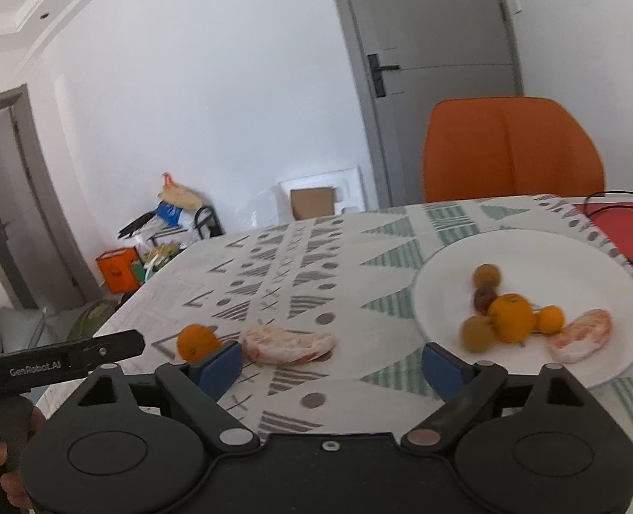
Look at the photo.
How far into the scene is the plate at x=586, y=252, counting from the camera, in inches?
8.8 in
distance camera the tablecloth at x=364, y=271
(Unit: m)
0.355 m
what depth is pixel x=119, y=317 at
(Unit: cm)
40.8 cm
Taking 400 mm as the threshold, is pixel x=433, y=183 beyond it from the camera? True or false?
True
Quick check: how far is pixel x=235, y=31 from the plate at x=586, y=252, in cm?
184.0 cm
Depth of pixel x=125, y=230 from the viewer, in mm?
1878 mm
